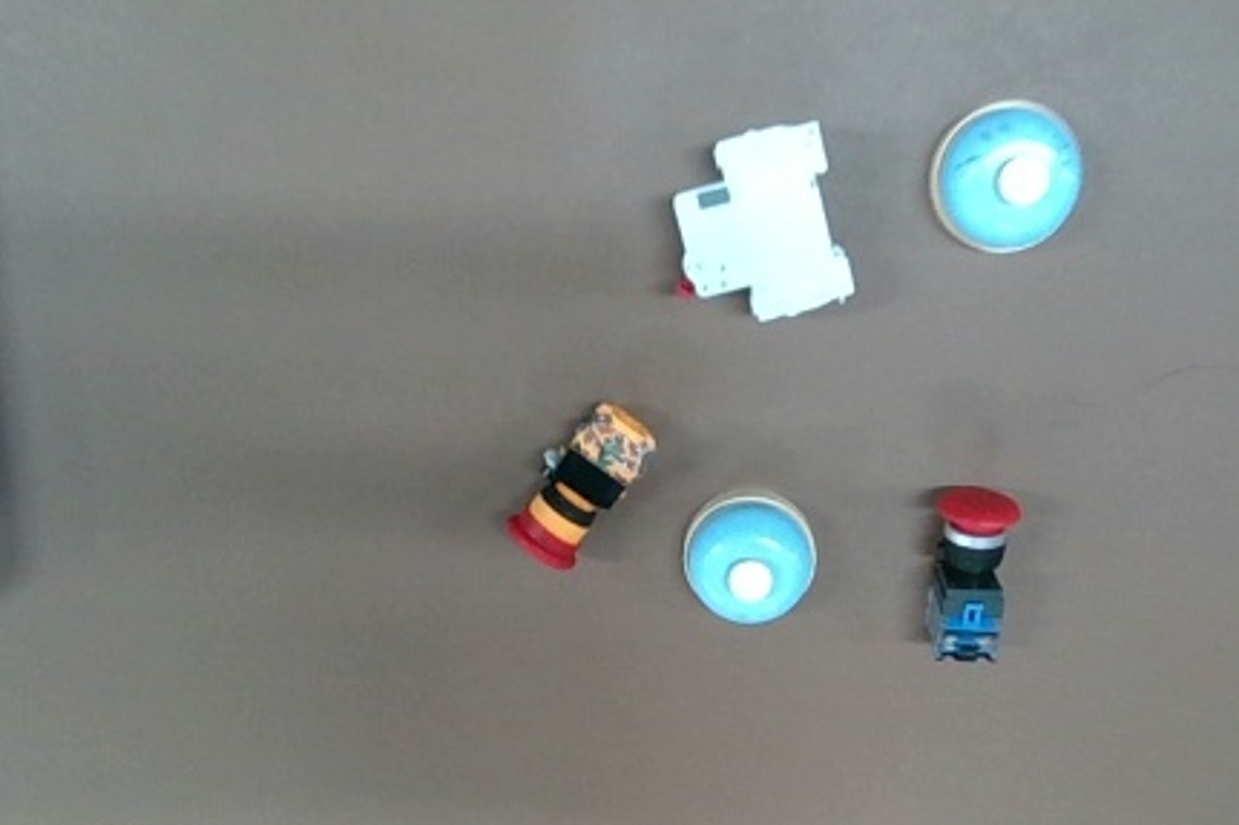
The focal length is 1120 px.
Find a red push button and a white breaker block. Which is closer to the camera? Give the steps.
Red push button: at (970, 570), depth ≈ 51.8 cm
White breaker block: at (763, 222), depth ≈ 46.8 cm
Depths: 46.8 < 51.8
Closer to the camera: white breaker block
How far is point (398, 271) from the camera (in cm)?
51.0
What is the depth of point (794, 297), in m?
0.478
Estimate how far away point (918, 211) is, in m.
0.499
